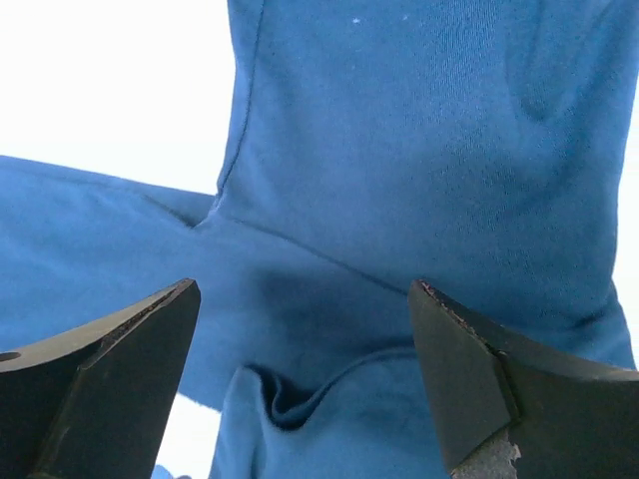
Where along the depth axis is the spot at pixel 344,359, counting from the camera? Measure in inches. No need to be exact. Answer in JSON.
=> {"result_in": 7}
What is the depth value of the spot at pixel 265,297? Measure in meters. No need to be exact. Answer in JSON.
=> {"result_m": 0.19}
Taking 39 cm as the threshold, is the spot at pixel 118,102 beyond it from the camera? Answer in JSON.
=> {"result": false}
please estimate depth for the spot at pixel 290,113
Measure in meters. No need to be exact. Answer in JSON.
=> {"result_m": 0.16}
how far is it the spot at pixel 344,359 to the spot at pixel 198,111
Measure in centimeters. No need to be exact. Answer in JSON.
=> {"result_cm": 13}
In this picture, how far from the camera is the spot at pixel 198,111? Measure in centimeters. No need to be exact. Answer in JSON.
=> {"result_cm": 18}
